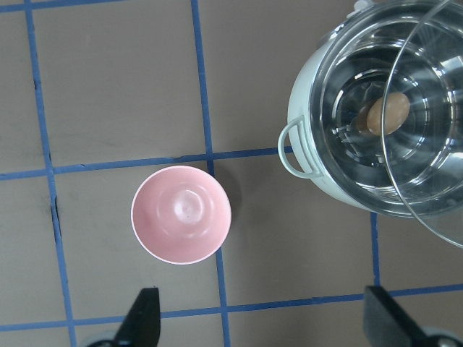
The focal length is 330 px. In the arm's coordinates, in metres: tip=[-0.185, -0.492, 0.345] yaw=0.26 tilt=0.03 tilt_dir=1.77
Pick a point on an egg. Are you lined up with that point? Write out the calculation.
Egg: pixel (398, 104)
Where the gripper would land: (241, 196)
Error right in the picture ≈ 0.195 m
Error up in the picture ≈ 0.124 m
Picture right, in the arm's axes = (cos(yaw), sin(yaw)) = (cos(0.26), sin(0.26)) = (0.966, 0.257)
Picture up, in the arm's axes = (-sin(yaw), cos(yaw)) = (-0.257, 0.966)
Move = error right × picture right + error up × picture up = 0.195 × (0.966, 0.257) + 0.124 × (-0.257, 0.966) = (0.157, 0.170) m
Target = tip + move = (-0.185, -0.492) + (0.157, 0.170) = (-0.028, -0.322) m
Length of the move = √(0.157² + 0.170²) = 0.231 m
Lined up (within 0.02 m)? 0.231 ≥ 0.02, so no
